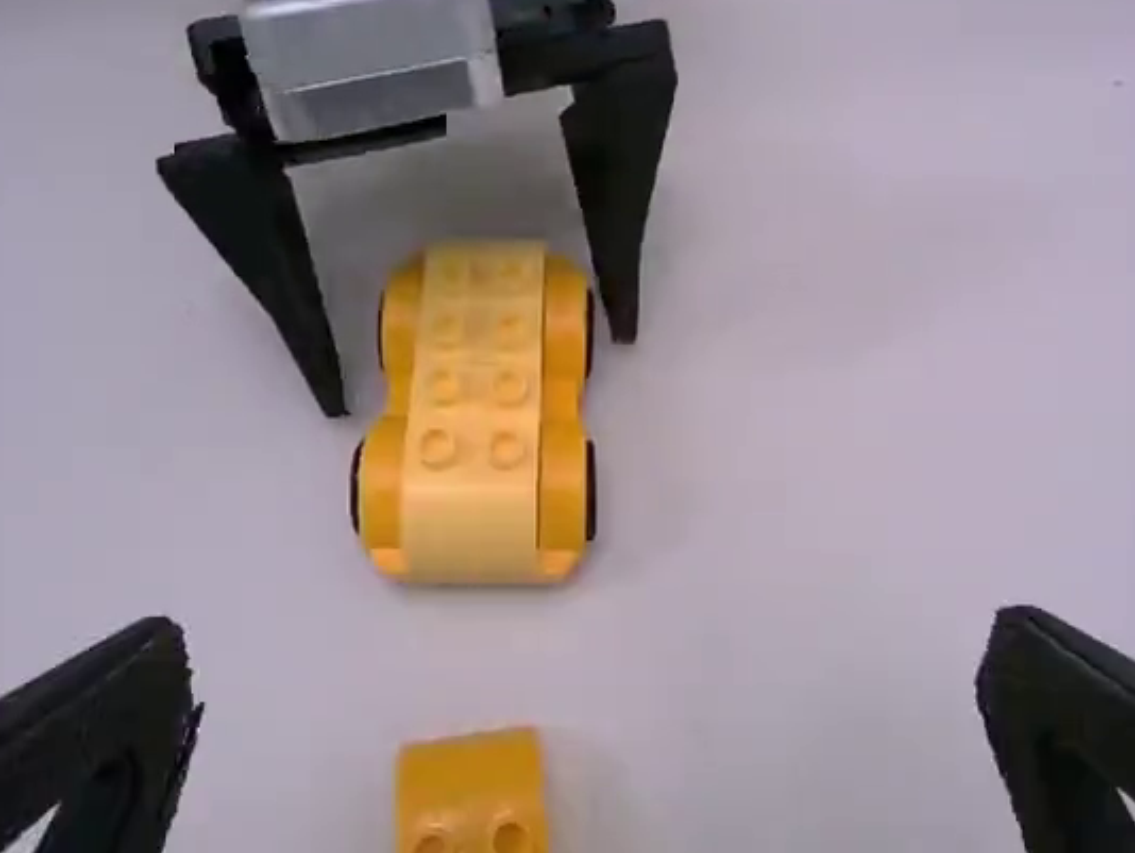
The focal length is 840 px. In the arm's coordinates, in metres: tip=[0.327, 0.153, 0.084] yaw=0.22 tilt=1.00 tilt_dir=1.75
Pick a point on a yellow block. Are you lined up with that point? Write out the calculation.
Yellow block: pixel (470, 794)
Where the gripper would land if it went straight down: (560, 762)
Gap right in the picture: about -0.019 m
Gap up in the picture: about -0.009 m
Picture right, in the arm's axes = (cos(yaw), sin(yaw)) = (cos(0.22), sin(0.22)) = (0.976, 0.218)
Picture up, in the arm's axes = (-sin(yaw), cos(yaw)) = (-0.218, 0.976)
Move = gap right * picture right + gap up * picture up = -0.019 * (0.976, 0.218) + (-0.009) * (-0.218, 0.976) = (-0.017, -0.013) m
Target = tip + move = (0.327, 0.153) + (-0.017, -0.013) = (0.310, 0.140) m
Length of the move = sqrt((-0.017)^2 + (-0.013)^2) = 0.021 m
Lined up (within 0.02 m)? 0.021 >= 0.02, so no
